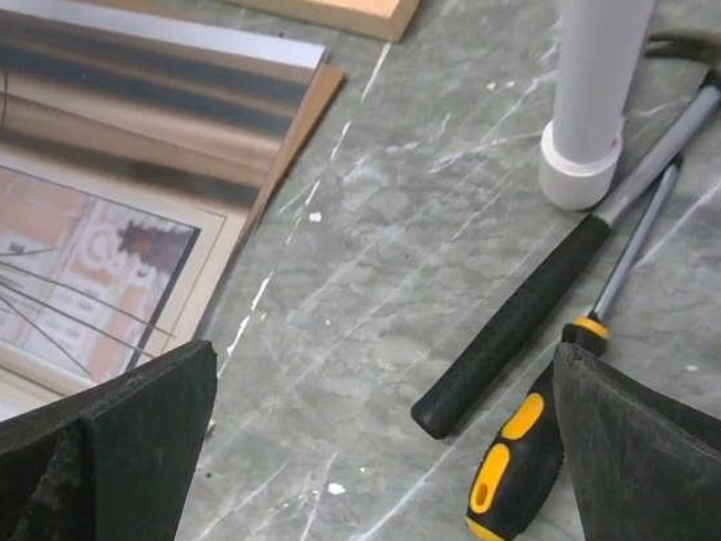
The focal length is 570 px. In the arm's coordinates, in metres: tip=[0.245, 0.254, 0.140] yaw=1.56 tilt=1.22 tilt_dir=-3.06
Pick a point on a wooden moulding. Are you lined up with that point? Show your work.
Wooden moulding: at (353, 4)
Going straight down, the gripper lands at: (454, 408)
Error right in the picture ~ -0.049 m
Error up in the picture ~ 0.229 m
Picture right, in the arm's axes = (cos(yaw), sin(yaw)) = (cos(1.56), sin(1.56)) = (0.011, 1.000)
Picture up, in the arm's axes = (-sin(yaw), cos(yaw)) = (-1.000, 0.011)
Move = error right * picture right + error up * picture up = -0.049 * (0.011, 1.000) + 0.229 * (-1.000, 0.011) = (-0.230, -0.046) m
Target = tip + move = (0.245, 0.254) + (-0.230, -0.046) = (0.015, 0.208) m
Distance to move = sqrt((-0.230)**2 + (-0.046)**2) = 0.235 m
Lined up (within 0.02 m)? 0.235 >= 0.02, so no
